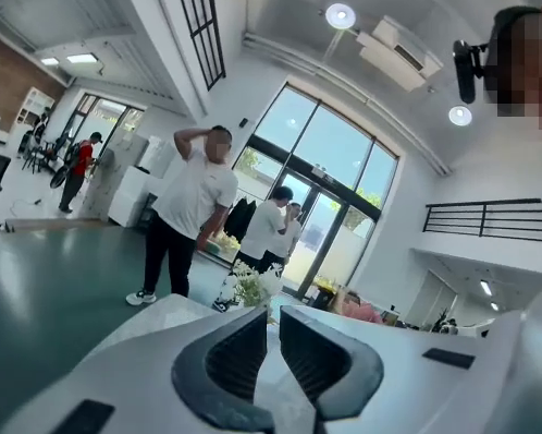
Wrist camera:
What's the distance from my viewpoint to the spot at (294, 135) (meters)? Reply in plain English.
In this image, the depth of the spot at (294, 135) is roughly 3.45 m.
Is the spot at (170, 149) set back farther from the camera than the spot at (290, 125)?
no
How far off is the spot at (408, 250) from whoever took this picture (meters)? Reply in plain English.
From the viewpoint of this photo, the spot at (408, 250) is 3.38 m away.
